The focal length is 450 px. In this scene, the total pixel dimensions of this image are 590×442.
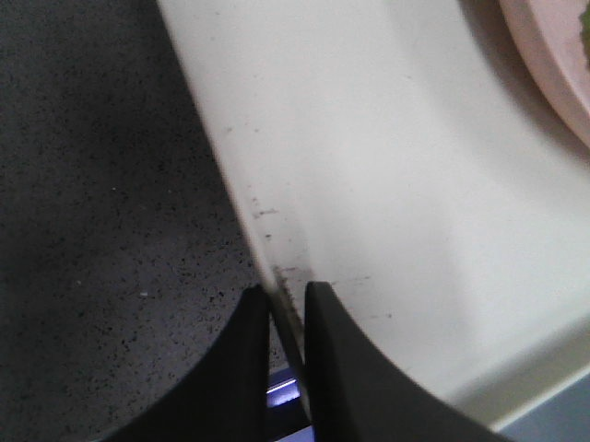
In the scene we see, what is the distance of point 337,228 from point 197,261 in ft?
0.470

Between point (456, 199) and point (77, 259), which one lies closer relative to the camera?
point (456, 199)

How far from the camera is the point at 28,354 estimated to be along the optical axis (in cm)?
22.9

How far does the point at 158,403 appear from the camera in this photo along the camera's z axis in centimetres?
6.6

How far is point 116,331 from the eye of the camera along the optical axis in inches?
9.40

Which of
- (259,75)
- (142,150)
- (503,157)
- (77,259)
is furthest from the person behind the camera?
(142,150)

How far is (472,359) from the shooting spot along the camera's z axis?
139 millimetres

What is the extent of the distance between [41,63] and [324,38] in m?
0.208

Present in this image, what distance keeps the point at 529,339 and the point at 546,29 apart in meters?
0.097

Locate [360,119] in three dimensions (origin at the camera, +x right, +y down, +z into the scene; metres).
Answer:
(0.023, -0.024, 0.135)

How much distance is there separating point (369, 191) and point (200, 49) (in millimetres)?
63

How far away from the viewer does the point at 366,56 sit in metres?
0.137

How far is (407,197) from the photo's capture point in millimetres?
138

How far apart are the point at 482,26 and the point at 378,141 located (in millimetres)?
55

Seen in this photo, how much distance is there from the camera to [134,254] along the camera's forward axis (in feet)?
0.820

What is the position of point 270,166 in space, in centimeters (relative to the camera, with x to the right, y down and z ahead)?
(-0.4, -1.0, 12.6)

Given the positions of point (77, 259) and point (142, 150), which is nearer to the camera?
point (77, 259)

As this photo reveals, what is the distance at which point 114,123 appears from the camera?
10.53 inches

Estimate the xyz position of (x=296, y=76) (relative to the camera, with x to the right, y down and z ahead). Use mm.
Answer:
(4, -36, 130)

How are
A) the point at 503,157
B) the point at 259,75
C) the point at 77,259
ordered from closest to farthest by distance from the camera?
the point at 259,75
the point at 503,157
the point at 77,259

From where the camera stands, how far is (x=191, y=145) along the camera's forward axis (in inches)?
10.76

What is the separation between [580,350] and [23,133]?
279mm

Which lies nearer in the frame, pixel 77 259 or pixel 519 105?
pixel 519 105
